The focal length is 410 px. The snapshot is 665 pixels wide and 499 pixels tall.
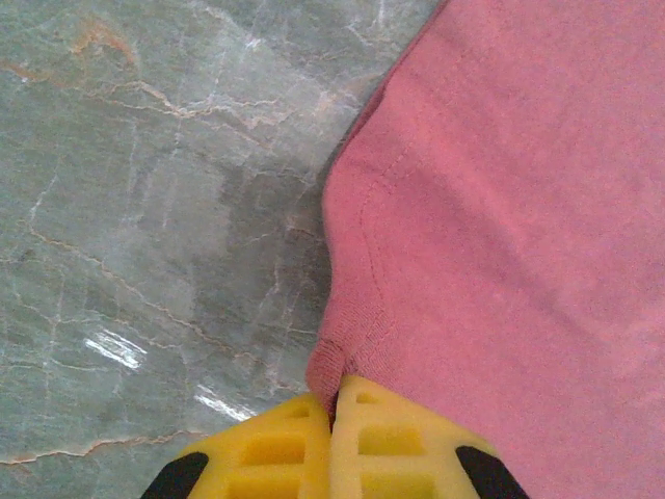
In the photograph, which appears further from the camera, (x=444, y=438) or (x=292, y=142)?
(x=292, y=142)

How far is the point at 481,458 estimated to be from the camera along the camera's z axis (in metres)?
0.060

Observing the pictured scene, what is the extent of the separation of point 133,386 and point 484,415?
0.423 feet

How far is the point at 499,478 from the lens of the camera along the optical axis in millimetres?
55

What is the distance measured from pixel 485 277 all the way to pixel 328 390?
0.282 feet

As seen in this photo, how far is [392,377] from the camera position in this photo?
13.7 centimetres

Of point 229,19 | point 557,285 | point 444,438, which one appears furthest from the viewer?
point 557,285

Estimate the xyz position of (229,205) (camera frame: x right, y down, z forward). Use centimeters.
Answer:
(-3.3, -1.5, 13.6)

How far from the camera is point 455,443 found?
6.5 cm

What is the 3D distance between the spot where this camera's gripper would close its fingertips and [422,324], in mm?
59

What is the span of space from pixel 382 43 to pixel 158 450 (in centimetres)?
16.1

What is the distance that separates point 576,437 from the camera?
165 millimetres

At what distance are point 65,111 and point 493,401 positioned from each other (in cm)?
17.8

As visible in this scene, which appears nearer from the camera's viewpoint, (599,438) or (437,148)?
(437,148)

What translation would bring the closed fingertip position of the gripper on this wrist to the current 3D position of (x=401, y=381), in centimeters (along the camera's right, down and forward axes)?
(2.4, 1.0, 4.6)

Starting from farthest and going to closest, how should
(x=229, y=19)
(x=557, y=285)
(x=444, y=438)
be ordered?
(x=557, y=285) → (x=229, y=19) → (x=444, y=438)

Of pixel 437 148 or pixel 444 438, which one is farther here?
pixel 437 148

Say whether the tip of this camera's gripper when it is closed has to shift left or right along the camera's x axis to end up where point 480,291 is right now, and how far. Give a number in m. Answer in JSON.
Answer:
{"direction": "right", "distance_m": 0.054}

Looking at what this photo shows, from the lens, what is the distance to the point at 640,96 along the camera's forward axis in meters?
0.149

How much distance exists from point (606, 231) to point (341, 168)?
0.105 metres

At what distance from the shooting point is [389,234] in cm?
13.8

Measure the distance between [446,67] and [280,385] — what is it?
124 millimetres

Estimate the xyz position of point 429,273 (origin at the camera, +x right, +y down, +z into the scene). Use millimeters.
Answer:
(36, 8, 142)

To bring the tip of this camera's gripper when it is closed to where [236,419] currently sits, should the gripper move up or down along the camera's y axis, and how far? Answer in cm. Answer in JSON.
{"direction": "down", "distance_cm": 2.6}

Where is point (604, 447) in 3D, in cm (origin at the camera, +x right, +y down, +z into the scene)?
(11.5, 8.2, 16.8)

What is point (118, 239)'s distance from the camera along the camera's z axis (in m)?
0.132

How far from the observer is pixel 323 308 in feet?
0.478
